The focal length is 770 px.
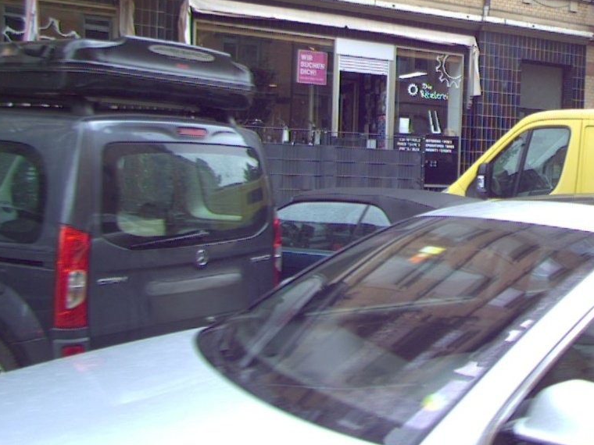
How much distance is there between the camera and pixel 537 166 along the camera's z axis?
24.0 feet

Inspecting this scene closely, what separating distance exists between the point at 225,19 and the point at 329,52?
205 cm

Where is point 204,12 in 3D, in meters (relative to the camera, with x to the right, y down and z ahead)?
(-1.59, -3.56, 13.90)

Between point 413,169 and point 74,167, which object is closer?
point 74,167

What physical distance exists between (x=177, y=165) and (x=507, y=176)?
366 centimetres

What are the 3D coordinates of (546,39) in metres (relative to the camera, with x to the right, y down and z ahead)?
(5.56, -3.93, 16.42)

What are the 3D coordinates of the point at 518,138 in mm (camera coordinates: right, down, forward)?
(2169, -790, 7291)

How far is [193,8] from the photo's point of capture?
1363 cm

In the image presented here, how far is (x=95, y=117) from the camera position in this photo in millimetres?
4209

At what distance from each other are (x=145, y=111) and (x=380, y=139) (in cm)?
818

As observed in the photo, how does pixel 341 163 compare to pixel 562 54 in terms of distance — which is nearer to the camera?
pixel 341 163

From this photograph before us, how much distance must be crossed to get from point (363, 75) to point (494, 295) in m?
13.4

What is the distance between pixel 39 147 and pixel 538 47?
46.8 feet

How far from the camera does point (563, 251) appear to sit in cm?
200

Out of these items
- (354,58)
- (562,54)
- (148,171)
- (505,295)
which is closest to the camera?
(505,295)

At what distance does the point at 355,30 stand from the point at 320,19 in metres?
0.83

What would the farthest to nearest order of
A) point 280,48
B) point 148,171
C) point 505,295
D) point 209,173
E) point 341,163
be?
point 280,48
point 341,163
point 209,173
point 148,171
point 505,295

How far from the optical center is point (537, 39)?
16.4 metres

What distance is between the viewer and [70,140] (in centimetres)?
406

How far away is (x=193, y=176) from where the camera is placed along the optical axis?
188 inches

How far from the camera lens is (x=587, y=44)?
16.9 meters

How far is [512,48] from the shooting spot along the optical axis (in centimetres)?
1611
